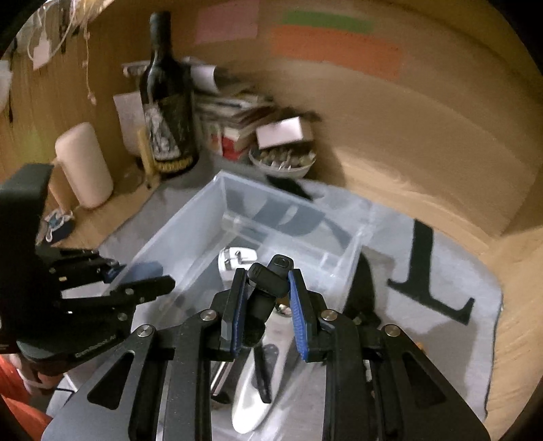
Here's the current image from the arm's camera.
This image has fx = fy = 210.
**Distance of point (x=96, y=269) from camera < 0.06 m? Write 1 for yes and 0 for no.**
0

**Can you tell how far point (x=193, y=232) is from the camera?**
0.21 m

**Check whether the distance from the camera to point (x=123, y=110) is below 0.1 m. Write 1 for yes and 0 for no.**
0

**How far from the camera would you say point (x=231, y=217) is?**
0.26 m

**What is the depth value of point (x=385, y=328)?**
0.07 m

